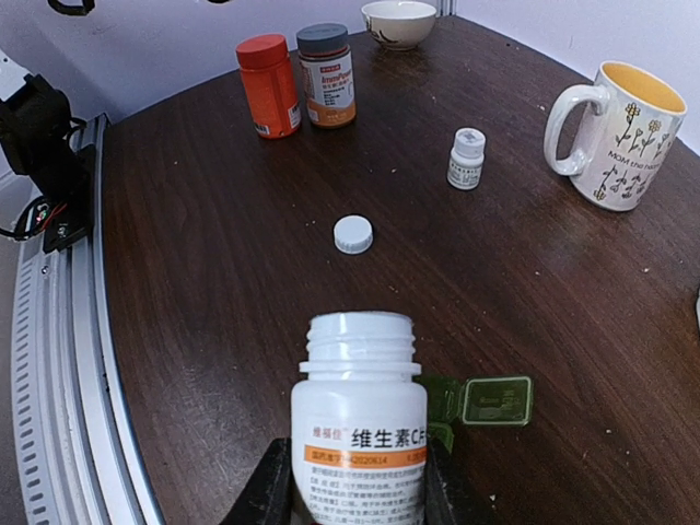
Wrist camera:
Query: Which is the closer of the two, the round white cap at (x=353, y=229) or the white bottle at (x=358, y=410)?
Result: the white bottle
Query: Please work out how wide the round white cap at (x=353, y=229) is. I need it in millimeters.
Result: roughly 29 millimeters
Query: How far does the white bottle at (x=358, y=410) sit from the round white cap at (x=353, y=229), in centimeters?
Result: roughly 22.3 centimeters
